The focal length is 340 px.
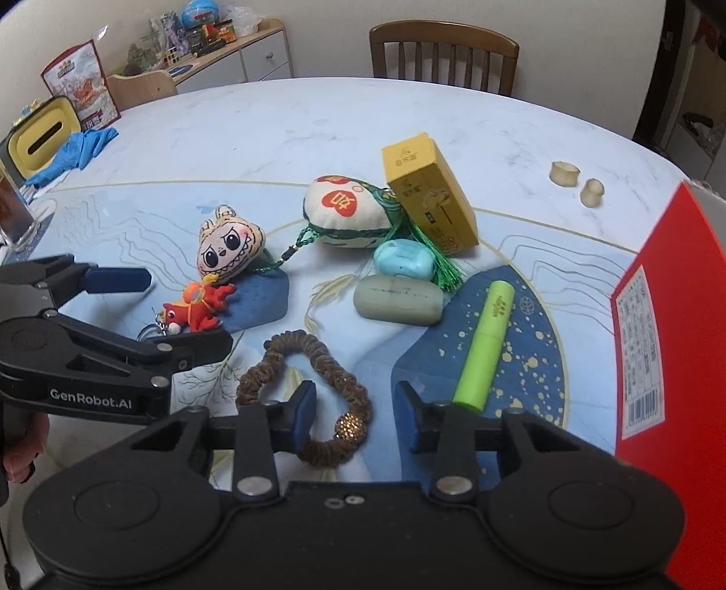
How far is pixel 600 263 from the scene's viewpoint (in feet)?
0.707

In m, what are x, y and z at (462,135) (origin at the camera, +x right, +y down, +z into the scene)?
(0.115, -0.192, 0.324)

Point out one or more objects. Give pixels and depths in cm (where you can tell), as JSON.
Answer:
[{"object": "yellow carton", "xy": [429, 194], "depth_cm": 18.4}, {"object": "brown scrunchie", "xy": [331, 370], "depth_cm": 17.1}, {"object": "turquoise stone", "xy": [403, 259], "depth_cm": 19.9}, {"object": "red box", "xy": [667, 317]}, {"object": "green tube", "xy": [485, 347], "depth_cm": 17.0}, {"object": "grey-green stone", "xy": [398, 300], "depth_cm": 19.1}]

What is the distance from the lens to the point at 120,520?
0.038 m

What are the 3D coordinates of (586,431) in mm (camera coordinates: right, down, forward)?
(131, 69, 151)

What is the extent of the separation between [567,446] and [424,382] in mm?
111

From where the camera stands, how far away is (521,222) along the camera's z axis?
0.243 metres

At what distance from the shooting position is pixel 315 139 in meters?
0.333

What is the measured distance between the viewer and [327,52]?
0.932 meters

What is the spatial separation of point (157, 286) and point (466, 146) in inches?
12.51

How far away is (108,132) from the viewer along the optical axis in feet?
1.470

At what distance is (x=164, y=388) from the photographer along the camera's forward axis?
0.348ft

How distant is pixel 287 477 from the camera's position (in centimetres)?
15.4

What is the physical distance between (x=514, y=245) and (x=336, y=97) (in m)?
0.336

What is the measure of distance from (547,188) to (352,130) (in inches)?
8.46

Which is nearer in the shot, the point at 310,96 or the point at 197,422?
the point at 197,422

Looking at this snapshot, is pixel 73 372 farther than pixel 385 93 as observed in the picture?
No

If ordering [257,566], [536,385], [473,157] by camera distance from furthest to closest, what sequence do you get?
[473,157]
[536,385]
[257,566]
